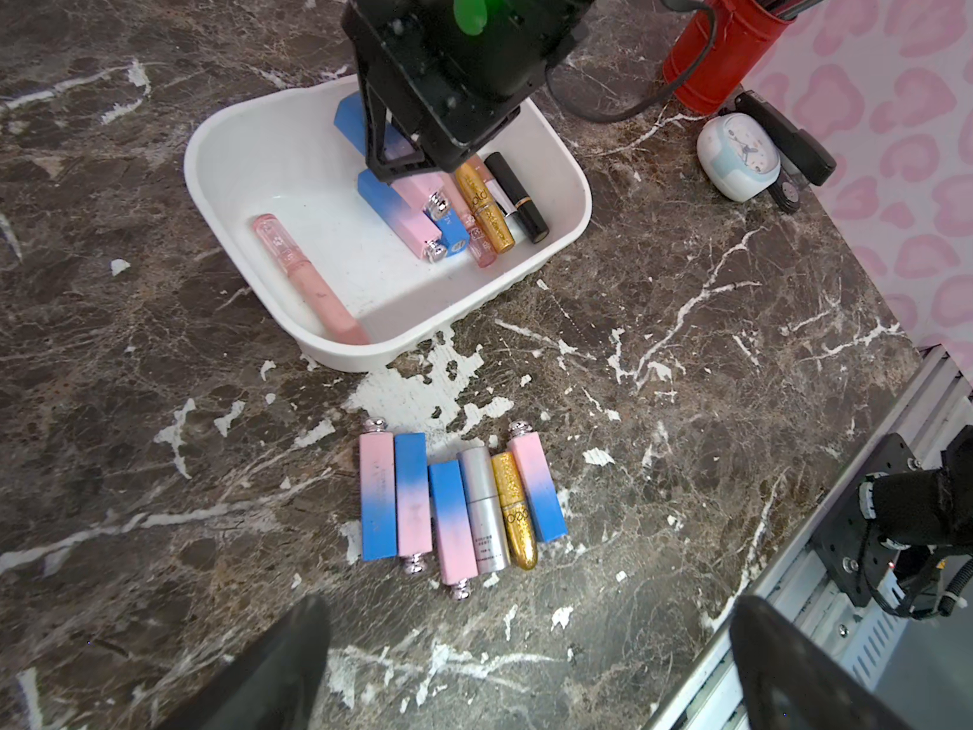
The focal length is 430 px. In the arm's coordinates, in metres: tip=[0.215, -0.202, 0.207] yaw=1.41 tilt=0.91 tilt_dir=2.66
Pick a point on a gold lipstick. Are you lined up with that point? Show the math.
Gold lipstick: pixel (521, 539)
Spot straight below the gripper: (410, 576)
Offset right in the picture ≈ 0.068 m
Offset up in the picture ≈ 0.020 m
Picture right, in the arm's axes = (cos(yaw), sin(yaw)) = (cos(1.41), sin(1.41)) = (0.160, 0.987)
Picture up, in the arm's axes = (-sin(yaw), cos(yaw)) = (-0.987, 0.160)
Move = offset right × picture right + offset up × picture up = 0.068 × (0.160, 0.987) + 0.020 × (-0.987, 0.160) = (-0.009, 0.070) m
Goal = tip + move = (0.215, -0.202) + (-0.009, 0.070) = (0.206, -0.132) m
Length of the move = √((-0.009)² + 0.070²) = 0.071 m
Lined up (within 0.02 m)? 0.071 ≥ 0.02, so no
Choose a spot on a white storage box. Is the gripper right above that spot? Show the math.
White storage box: pixel (272, 157)
Spot straight below the gripper: (410, 576)
Offset right in the picture ≈ -0.117 m
Offset up in the picture ≈ 0.240 m
Picture right, in the arm's axes = (cos(yaw), sin(yaw)) = (cos(1.41), sin(1.41)) = (0.160, 0.987)
Picture up, in the arm's axes = (-sin(yaw), cos(yaw)) = (-0.987, 0.160)
Move = offset right × picture right + offset up × picture up = -0.117 × (0.160, 0.987) + 0.240 × (-0.987, 0.160) = (-0.256, -0.077) m
Goal = tip + move = (0.215, -0.202) + (-0.256, -0.077) = (-0.041, -0.279) m
Length of the move = √((-0.256)² + (-0.077)²) = 0.267 m
Lined up (within 0.02 m)? 0.267 ≥ 0.02, so no
